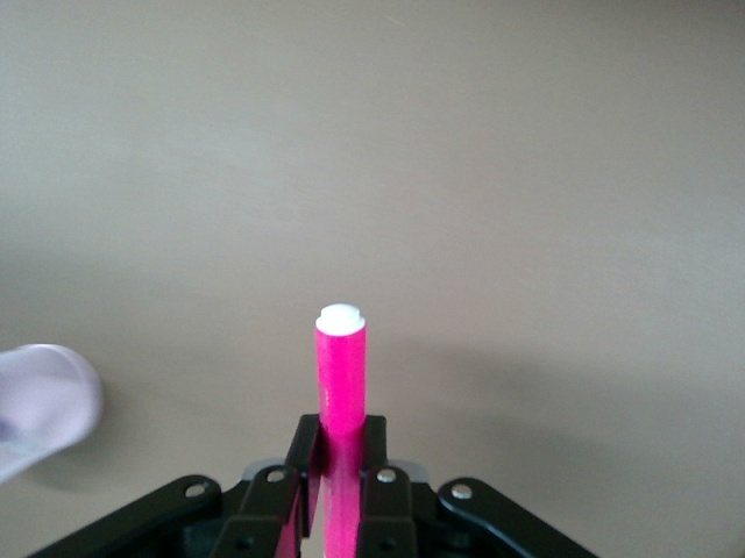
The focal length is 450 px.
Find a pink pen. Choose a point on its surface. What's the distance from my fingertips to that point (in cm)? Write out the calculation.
Where the fingertips would meet: pixel (345, 444), depth ≈ 16.4 cm
Pink pen: pixel (340, 326), depth ≈ 13.3 cm
Ahead = object depth − fingertip depth = 13.3 − 16.4 = -3.1 cm
Right of the fingertips ≈ 0.1 cm
Down from the fingertips ≈ -4.6 cm
Distance = √(ahead² + right² + down²) = √((-3.1)² + 0.1² + (-4.6)²) = 5.5 cm
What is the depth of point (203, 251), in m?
0.33
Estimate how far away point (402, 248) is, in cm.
31.7
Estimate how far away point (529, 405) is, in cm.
31.5
